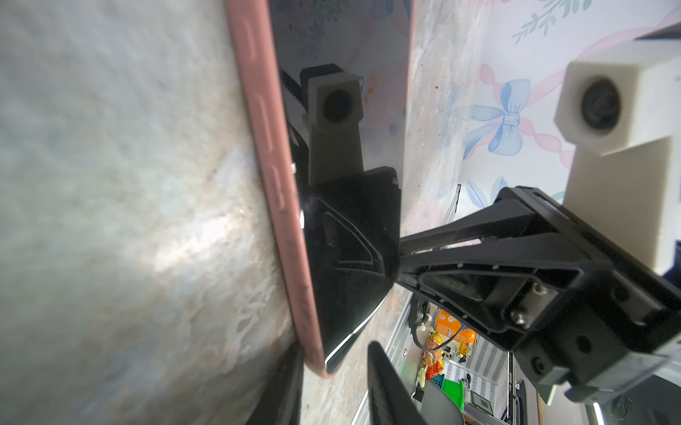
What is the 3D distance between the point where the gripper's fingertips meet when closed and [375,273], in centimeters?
3.9

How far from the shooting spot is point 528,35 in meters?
0.447

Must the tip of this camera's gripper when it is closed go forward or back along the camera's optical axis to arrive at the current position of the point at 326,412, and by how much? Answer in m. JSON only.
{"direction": "forward", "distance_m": 0.046}

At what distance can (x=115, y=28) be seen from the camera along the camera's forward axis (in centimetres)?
3.5

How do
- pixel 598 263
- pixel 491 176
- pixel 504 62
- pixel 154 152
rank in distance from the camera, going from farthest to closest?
pixel 491 176 > pixel 504 62 > pixel 598 263 > pixel 154 152

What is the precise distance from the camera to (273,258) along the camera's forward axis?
0.073m

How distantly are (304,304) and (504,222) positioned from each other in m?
0.121

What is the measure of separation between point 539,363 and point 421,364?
23.17 inches

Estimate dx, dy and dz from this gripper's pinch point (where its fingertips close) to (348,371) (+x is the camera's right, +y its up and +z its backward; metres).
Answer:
(0.010, -0.045, -0.064)

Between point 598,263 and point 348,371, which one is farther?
point 348,371

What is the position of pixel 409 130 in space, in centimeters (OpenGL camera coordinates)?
(5.1, 5.5, -16.1)

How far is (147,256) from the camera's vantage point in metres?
0.044

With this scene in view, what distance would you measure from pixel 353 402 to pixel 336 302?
140mm

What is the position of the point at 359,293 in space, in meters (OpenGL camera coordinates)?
(0.011, -0.032, -0.106)

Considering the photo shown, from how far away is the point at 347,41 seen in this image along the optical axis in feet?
0.218

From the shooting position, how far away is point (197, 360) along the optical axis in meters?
0.058

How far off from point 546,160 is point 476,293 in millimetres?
540

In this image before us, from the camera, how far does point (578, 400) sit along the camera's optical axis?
0.115 m

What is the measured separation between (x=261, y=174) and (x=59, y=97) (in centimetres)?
3.6

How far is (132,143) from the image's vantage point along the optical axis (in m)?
0.039

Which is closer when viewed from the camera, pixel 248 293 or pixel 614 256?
pixel 248 293

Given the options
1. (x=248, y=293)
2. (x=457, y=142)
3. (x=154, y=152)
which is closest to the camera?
(x=154, y=152)

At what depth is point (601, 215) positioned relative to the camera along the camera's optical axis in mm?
123

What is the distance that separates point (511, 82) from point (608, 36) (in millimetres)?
132

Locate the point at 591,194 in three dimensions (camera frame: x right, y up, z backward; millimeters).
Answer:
(138, 11, -127)

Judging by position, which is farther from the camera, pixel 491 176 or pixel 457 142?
pixel 491 176

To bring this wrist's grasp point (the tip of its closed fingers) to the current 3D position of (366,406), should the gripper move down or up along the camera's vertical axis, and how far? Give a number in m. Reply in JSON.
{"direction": "down", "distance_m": 0.115}
